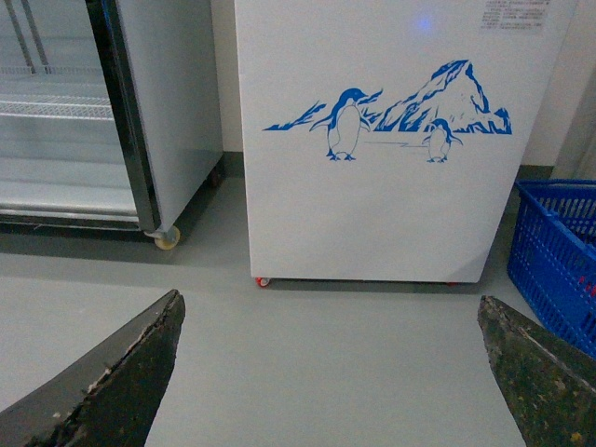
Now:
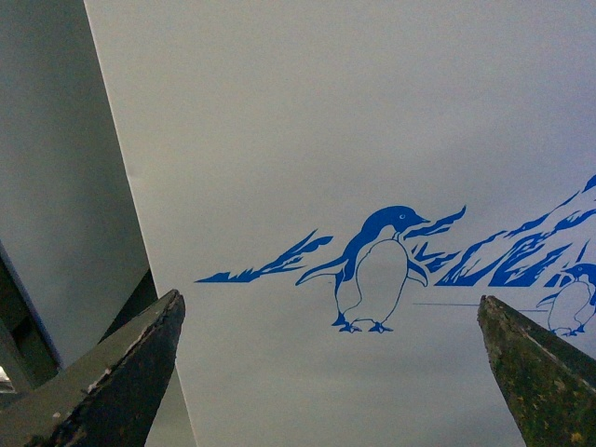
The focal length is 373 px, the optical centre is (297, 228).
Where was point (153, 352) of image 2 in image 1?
on the gripper
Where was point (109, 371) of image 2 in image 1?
on the gripper
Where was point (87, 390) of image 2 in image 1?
on the gripper
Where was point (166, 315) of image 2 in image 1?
on the gripper
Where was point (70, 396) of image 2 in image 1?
on the gripper
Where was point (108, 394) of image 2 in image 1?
on the gripper
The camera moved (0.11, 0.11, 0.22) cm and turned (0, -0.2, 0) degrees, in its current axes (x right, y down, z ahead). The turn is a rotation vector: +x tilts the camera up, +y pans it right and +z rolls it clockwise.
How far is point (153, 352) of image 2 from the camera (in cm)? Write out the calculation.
In image 1: it moves with the camera, so can't triangulate
Depth ≈ 8.2 cm
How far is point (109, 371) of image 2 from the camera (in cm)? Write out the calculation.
In image 1: it moves with the camera, so can't triangulate
Depth ≈ 6.8 cm
